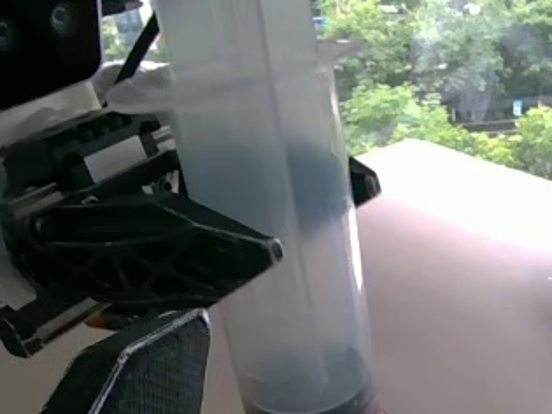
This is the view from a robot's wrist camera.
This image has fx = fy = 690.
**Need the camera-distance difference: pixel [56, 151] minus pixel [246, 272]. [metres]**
0.03

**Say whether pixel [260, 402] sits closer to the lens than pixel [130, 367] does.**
Nope.

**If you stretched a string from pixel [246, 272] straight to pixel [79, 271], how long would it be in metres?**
0.05

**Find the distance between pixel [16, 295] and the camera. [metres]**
0.21

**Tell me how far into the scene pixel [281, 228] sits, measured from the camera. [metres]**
0.18

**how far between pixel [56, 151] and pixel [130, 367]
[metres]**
0.13

